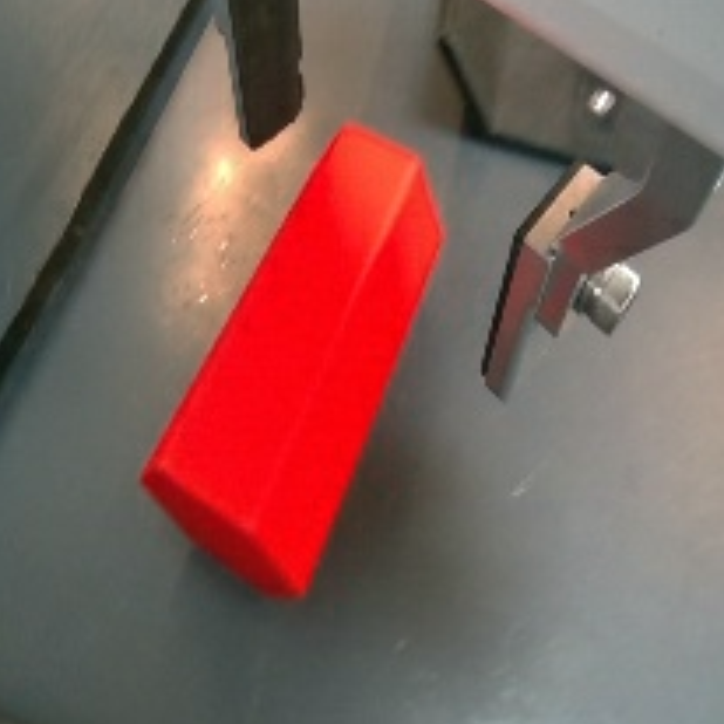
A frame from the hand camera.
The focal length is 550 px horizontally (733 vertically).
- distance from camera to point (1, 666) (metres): 0.148
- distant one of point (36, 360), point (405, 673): point (36, 360)
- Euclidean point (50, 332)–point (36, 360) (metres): 0.009
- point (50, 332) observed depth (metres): 0.190
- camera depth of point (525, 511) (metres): 0.175
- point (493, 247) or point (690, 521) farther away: point (493, 247)
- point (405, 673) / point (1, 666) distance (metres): 0.110
